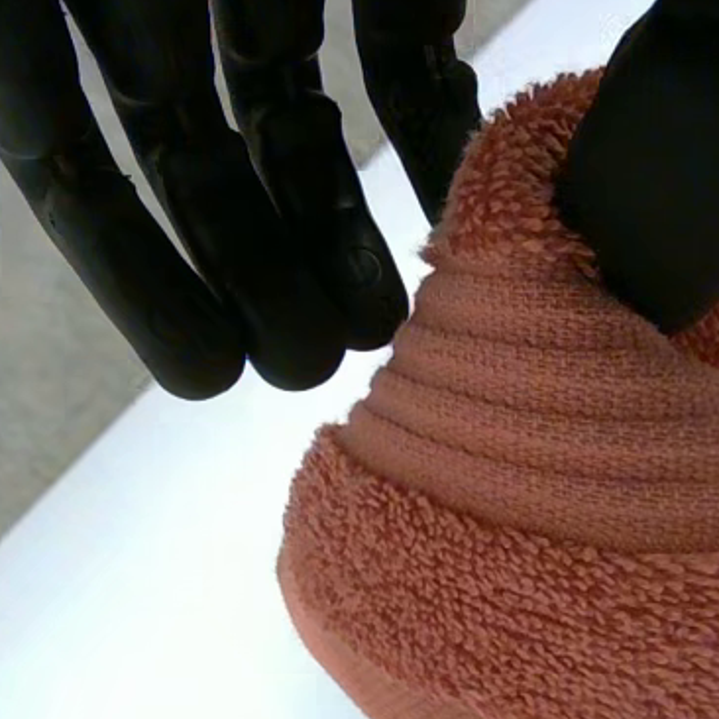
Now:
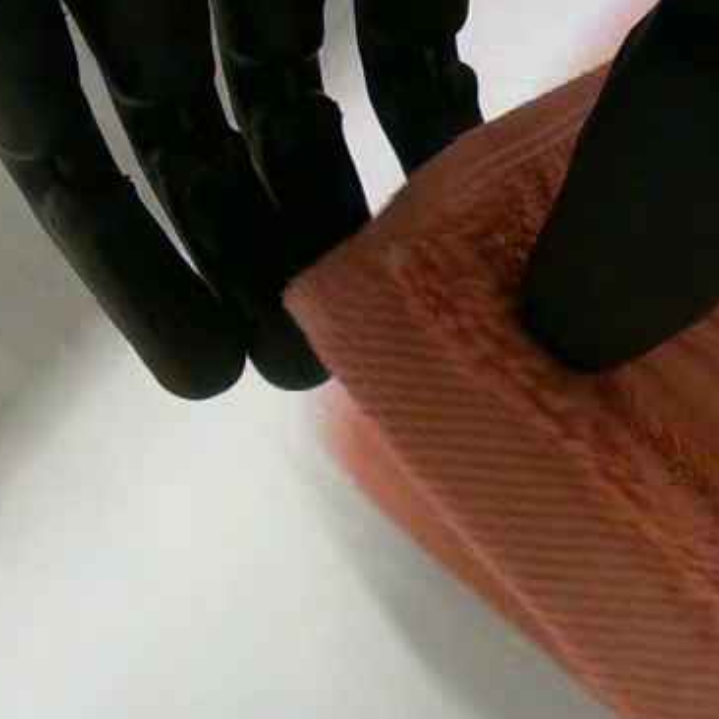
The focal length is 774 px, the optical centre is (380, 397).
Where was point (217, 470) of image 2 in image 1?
[91, 635]
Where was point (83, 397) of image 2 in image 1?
out of view
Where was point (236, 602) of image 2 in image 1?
out of view
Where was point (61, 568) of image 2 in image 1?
out of view
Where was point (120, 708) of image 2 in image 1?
out of view
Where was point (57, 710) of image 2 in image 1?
out of view
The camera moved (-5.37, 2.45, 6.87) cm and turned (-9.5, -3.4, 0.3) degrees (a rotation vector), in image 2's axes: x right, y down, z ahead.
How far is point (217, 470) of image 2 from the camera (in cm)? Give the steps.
Match in image 1: (91, 635)
Lens distortion: small
Without the rotation = (91, 635) rotated by (9.5, 3.4, -0.3) degrees = (152, 498)
Shift in x = 152 - 217 = -65 px
Pixels from centre = 152 - 380 = -228 px
Depth = (focal length * move right - pixels from centre * move ahead) / shift = (774 * (-5.37) - (-228) * 6.87) / (-65) = (-4156.38 - (-1566.36)) / (-65) = -2590.02 / (-65) = 39.8 cm
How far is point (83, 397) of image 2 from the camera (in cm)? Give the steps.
Match in image 1: out of view, so can't triangulate
Estimated depth ~ 58.1 cm
